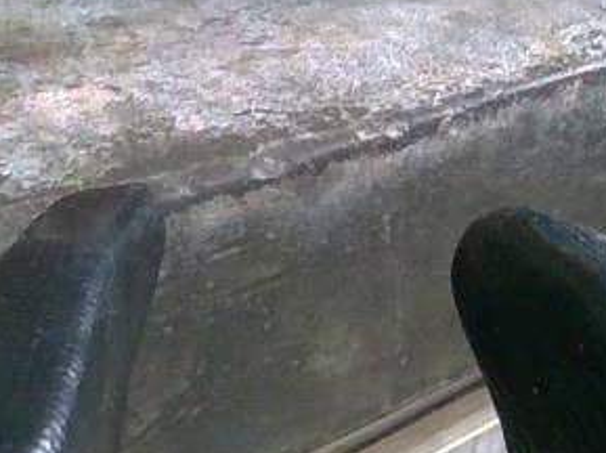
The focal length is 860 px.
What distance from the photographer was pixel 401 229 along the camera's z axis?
164 millimetres

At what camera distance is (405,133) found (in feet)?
0.506

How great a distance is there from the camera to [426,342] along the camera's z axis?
19.0 centimetres

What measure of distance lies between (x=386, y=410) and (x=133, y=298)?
117 millimetres

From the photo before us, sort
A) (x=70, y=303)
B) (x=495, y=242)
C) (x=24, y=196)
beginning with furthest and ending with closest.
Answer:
(x=24, y=196) → (x=495, y=242) → (x=70, y=303)

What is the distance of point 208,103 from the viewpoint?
15.4cm

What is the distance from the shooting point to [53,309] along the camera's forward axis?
0.233 feet

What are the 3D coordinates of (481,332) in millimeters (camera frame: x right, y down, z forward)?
(20, 12, 100)

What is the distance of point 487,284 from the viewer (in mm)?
98

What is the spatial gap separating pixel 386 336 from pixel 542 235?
0.093 m

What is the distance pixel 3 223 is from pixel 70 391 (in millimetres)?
65

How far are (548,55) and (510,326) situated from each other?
100mm

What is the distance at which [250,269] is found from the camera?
14.8cm

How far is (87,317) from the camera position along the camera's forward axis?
7.1 cm

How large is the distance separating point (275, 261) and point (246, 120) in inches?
0.99

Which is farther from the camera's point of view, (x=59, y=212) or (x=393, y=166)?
(x=393, y=166)

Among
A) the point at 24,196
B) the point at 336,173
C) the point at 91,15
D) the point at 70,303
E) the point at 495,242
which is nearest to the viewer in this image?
the point at 70,303

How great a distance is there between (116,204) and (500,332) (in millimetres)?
45

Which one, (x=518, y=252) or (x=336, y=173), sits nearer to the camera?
(x=518, y=252)

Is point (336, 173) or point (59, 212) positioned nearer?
point (59, 212)

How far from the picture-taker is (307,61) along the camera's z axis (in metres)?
0.170

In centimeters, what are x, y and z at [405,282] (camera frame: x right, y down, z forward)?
(2.0, 1.1, 17.3)

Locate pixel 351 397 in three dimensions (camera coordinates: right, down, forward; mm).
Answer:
(10, 35, 185)
